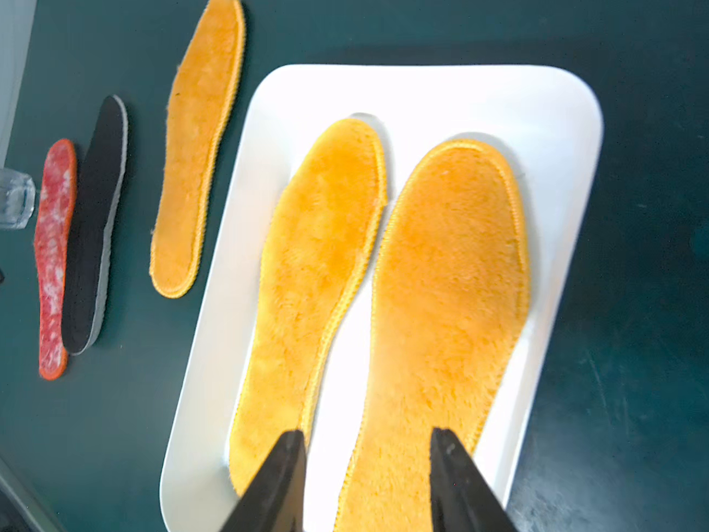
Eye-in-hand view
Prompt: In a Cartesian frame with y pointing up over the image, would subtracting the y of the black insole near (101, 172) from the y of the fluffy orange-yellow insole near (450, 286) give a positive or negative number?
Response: negative

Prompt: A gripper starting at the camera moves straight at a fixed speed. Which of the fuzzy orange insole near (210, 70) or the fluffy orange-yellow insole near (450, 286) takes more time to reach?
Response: the fuzzy orange insole

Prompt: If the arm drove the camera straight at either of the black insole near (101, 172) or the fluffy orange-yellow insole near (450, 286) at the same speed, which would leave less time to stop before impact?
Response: the fluffy orange-yellow insole

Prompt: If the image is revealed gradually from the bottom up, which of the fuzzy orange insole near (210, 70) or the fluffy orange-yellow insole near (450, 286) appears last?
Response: the fuzzy orange insole

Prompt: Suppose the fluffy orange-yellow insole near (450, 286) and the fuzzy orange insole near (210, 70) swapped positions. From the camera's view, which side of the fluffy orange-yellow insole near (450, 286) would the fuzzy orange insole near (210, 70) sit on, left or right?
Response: right

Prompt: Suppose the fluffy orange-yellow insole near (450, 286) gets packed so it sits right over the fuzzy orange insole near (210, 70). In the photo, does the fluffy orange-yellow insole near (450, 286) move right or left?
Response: left

